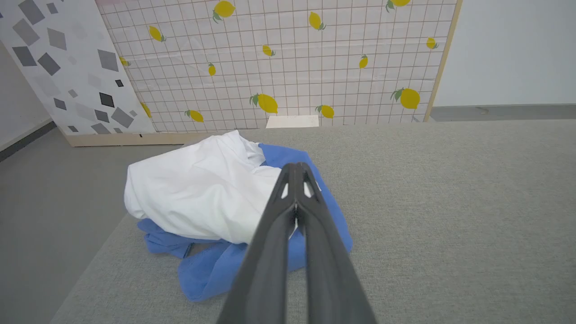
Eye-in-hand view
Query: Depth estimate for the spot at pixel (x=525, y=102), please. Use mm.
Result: Its depth is about 1050mm.
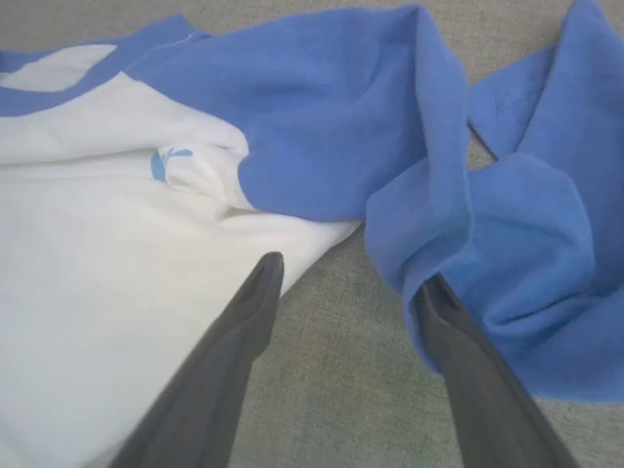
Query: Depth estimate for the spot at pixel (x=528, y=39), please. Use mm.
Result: Its depth is about 157mm.
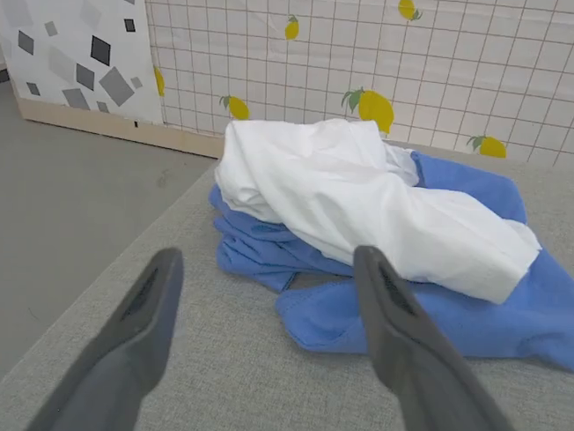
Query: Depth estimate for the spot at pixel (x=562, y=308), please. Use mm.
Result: Its depth is about 253mm.
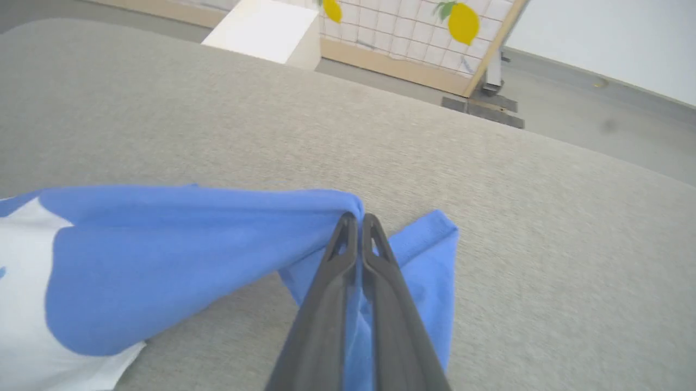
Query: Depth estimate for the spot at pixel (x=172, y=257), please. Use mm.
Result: Its depth is about 147mm.
